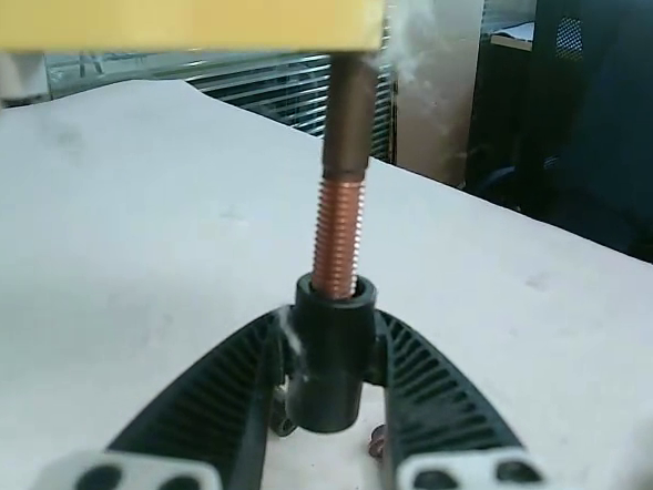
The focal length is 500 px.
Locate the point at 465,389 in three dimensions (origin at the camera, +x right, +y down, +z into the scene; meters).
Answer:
(0.027, 0.028, 0.097)

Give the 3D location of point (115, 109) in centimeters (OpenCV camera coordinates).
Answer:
(-25.2, -16.3, 61.0)

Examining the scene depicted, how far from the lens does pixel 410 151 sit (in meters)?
1.619

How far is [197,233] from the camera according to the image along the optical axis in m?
0.395

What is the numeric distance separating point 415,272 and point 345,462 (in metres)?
0.171

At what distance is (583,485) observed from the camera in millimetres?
238

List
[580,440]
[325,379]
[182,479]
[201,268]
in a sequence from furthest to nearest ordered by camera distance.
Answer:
[201,268], [580,440], [325,379], [182,479]

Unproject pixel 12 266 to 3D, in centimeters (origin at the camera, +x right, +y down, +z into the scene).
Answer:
(-20.8, 1.4, 34.1)

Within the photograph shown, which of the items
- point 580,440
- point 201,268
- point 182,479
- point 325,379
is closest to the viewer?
point 182,479

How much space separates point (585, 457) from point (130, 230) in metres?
0.336

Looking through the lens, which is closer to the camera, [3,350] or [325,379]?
[325,379]

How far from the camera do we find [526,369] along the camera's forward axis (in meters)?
0.300

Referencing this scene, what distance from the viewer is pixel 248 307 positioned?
0.326m

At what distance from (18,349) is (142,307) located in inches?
2.66

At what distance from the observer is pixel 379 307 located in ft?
1.106

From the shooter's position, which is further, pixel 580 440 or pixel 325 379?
pixel 580 440

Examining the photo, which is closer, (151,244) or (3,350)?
(3,350)

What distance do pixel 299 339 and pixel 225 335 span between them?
0.198 metres

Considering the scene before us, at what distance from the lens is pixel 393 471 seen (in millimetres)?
78

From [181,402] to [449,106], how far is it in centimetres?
172.7

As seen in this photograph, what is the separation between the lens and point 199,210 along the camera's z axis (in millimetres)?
425

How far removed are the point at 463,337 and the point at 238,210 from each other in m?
0.217

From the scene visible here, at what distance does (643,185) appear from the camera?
453 mm
